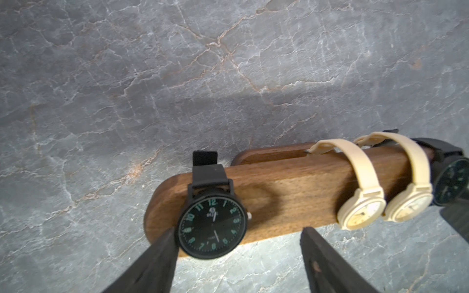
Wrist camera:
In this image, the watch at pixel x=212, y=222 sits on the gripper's left.
